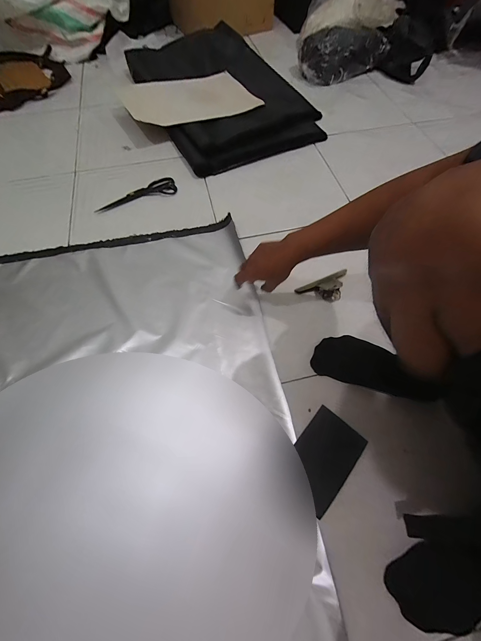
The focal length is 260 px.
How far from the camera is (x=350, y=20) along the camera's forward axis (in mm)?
1080

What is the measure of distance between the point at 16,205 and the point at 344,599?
4.141ft

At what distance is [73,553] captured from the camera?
0.429 meters

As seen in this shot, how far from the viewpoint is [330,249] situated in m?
0.432

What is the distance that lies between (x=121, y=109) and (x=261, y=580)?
1.363 meters

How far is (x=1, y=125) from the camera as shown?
39.84 inches

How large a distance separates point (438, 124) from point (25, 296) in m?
1.472

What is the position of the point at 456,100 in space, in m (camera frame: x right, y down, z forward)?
(0.856, -0.870, 1.020)

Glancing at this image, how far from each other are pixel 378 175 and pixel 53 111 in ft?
4.184

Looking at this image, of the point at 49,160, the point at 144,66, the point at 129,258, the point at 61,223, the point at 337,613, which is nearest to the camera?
the point at 337,613

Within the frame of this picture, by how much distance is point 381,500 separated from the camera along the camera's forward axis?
17.13 inches

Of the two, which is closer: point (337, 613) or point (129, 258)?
point (337, 613)

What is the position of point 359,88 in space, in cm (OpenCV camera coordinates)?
(50.3, -98.0, 108.8)

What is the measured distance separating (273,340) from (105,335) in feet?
1.225

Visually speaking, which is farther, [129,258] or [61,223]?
[61,223]

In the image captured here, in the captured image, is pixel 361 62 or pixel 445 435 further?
pixel 361 62

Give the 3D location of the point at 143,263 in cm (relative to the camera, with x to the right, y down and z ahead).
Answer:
(-24.6, -14.5, 65.4)

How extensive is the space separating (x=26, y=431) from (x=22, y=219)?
0.745 metres

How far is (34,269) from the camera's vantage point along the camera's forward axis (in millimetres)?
640

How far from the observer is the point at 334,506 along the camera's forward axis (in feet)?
1.426

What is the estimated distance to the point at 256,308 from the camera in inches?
23.75

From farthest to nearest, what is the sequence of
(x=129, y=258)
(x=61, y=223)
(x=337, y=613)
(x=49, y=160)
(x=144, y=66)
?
(x=49, y=160) → (x=144, y=66) → (x=61, y=223) → (x=129, y=258) → (x=337, y=613)

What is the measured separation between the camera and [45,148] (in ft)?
3.713
